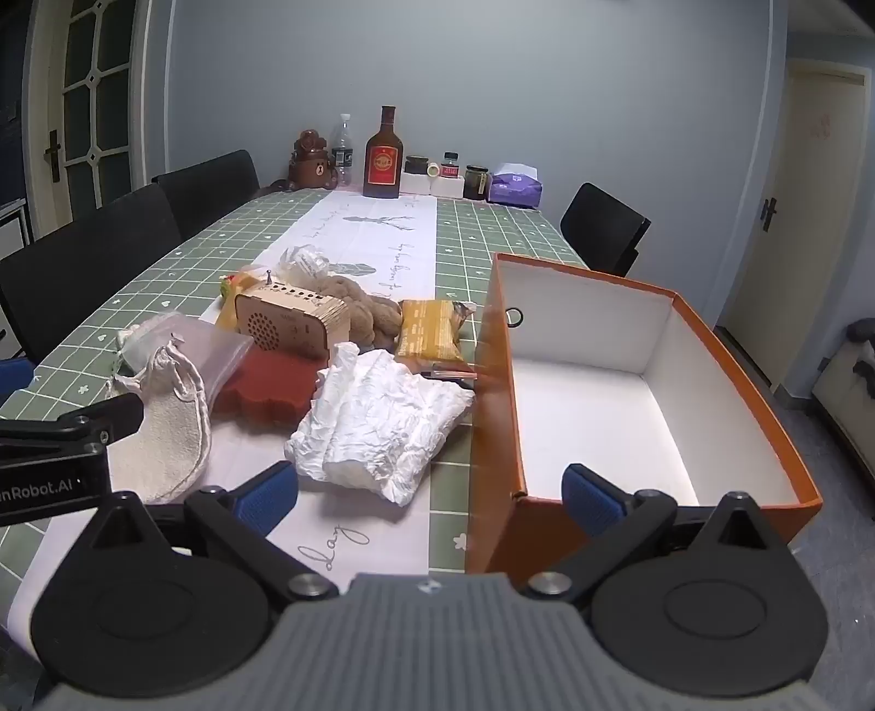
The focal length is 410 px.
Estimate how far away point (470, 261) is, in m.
0.690
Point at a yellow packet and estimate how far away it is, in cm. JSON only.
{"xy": [430, 331], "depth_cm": 40.9}
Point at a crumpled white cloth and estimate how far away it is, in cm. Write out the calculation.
Position in the image: (378, 421)
Edge pixels: (313, 398), (435, 455)
Size in the image = sqrt((435 - 313)**2 + (455 - 398)**2) = 135 px
Actual size ~ 10.1 cm
Distance from the camera = focal length * actual size / size in the image = 410 * 10.1 / 135 = 30.7 cm
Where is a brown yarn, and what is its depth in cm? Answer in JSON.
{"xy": [364, 312], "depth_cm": 39.8}
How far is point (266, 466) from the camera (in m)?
0.294
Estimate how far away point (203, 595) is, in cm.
4.8
